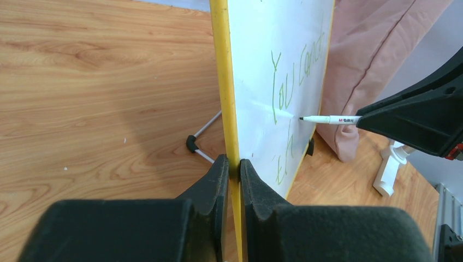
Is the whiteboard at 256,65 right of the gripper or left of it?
right
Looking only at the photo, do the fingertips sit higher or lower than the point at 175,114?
lower
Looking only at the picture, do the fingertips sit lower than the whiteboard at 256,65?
yes
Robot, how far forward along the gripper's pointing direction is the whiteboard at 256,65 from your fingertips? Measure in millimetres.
roughly 37mm
